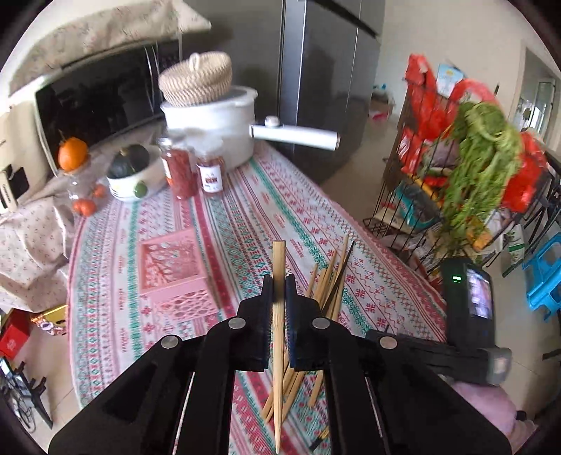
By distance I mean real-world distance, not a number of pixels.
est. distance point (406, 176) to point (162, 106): 557 mm
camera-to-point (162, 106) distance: 390 mm
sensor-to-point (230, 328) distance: 71 mm
